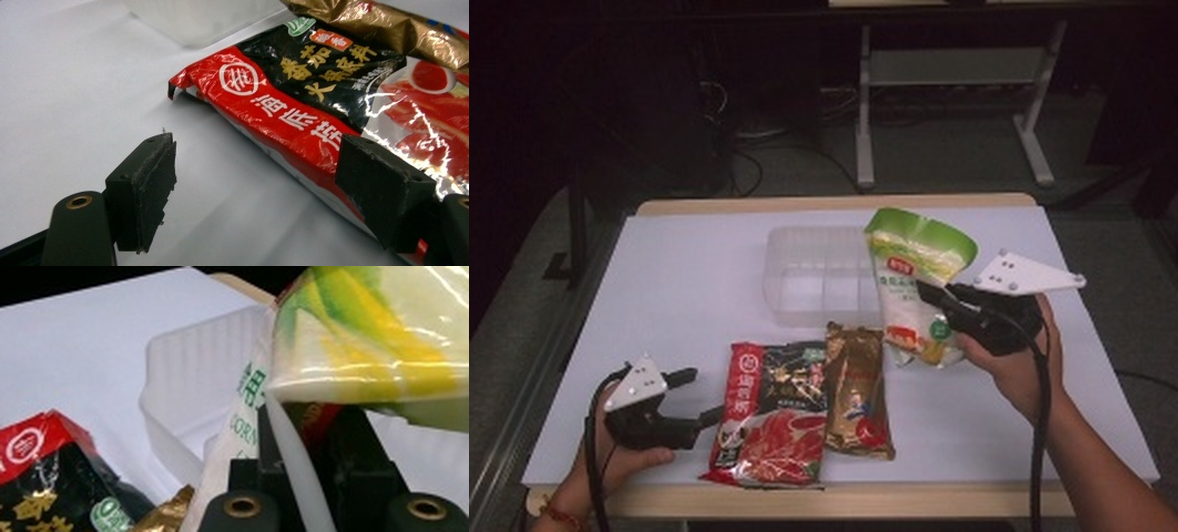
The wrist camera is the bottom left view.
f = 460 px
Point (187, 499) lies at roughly 278 millimetres from the camera.
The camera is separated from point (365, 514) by 71 millimetres.
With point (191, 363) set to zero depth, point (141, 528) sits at -96 millimetres.
